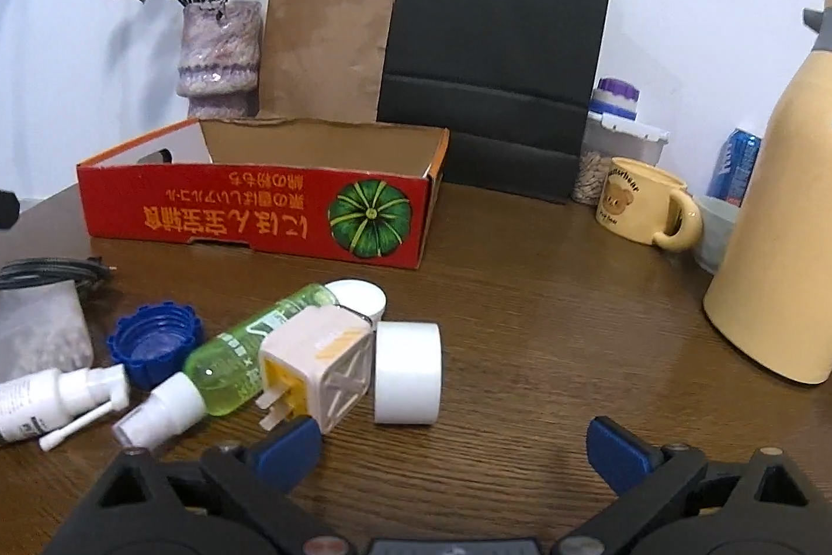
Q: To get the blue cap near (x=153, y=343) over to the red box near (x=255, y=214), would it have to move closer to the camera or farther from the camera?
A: farther
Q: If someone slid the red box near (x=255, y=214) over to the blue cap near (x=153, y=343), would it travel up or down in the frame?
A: down
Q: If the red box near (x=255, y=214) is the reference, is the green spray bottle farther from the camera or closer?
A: closer
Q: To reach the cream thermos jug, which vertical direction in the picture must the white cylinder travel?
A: up
